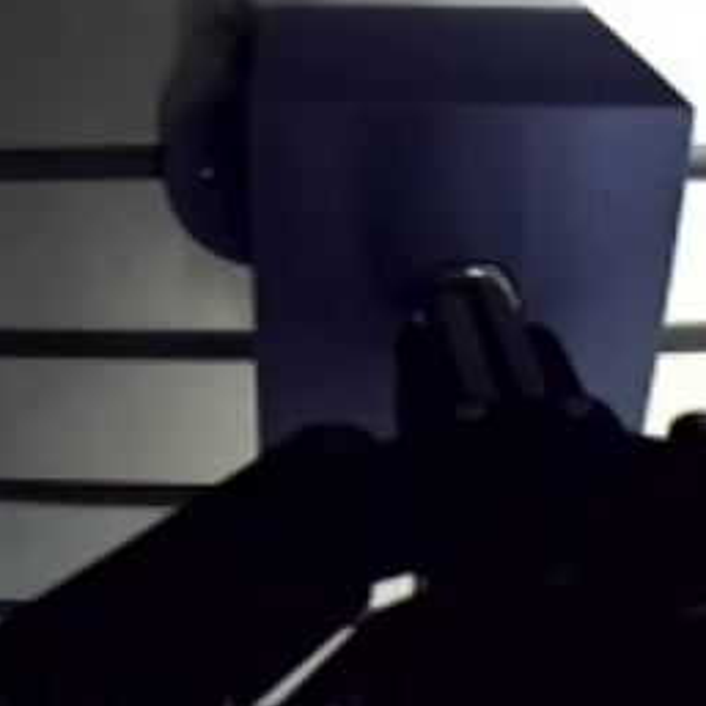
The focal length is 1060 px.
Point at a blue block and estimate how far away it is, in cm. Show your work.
Pixel: (468, 135)
Edges: (251, 225), (677, 225)
Apparent size = 677 − 251 = 426 px
Actual size ≈ 7.3 cm
Depth = focal length × actual size ÷ apparent size = 1060 × 7.3 ÷ 426 = 18.2 cm
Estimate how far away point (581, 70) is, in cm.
18.2
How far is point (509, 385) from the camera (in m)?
0.146
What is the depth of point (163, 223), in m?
0.253
